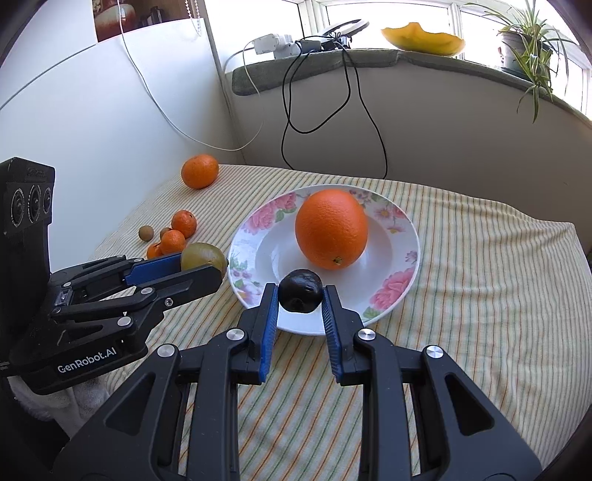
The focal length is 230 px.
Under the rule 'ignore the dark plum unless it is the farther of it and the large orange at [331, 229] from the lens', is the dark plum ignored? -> yes
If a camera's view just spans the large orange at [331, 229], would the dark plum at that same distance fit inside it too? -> yes
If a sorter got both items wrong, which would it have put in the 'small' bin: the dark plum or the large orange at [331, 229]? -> the large orange
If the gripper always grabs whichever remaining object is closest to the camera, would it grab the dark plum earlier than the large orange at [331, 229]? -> yes
